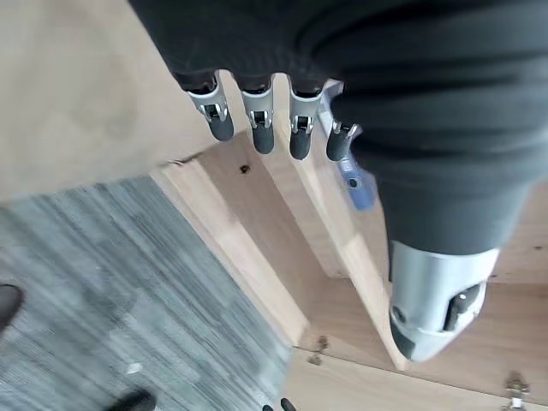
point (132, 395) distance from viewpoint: 0.62 m
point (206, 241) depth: 0.79 m
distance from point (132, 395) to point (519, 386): 0.90 m
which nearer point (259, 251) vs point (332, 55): point (332, 55)
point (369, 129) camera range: 0.06 m
